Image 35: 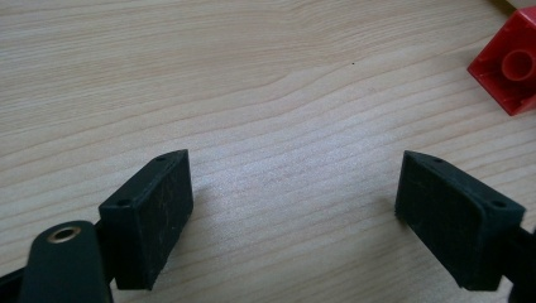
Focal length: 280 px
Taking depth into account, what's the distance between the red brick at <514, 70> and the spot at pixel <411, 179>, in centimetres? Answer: 8.7 centimeters.
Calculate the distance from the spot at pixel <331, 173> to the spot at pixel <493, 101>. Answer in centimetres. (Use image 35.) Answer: 8.8 centimeters.
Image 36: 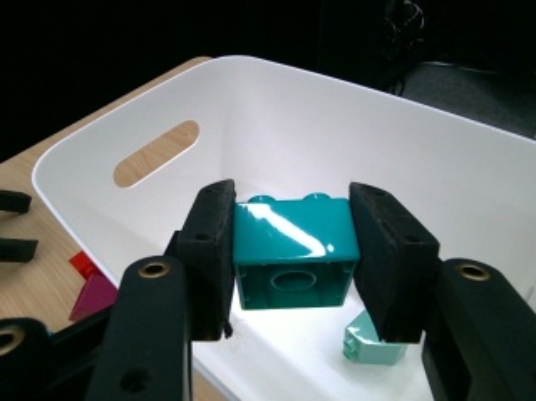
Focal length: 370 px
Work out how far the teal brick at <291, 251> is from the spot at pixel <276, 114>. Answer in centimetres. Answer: 22.1 centimeters.
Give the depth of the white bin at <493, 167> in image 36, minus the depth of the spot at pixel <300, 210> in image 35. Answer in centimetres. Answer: 9.7 centimeters.
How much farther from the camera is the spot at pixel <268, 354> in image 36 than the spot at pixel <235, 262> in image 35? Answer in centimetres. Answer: 16.9 centimeters.
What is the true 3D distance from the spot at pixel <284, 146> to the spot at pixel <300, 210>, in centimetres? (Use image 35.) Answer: 2.8 centimeters.
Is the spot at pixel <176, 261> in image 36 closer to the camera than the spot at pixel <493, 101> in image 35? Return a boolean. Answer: True
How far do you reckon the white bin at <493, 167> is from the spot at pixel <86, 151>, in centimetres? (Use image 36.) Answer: 25.0 centimeters.
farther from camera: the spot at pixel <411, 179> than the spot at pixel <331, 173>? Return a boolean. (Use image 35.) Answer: False
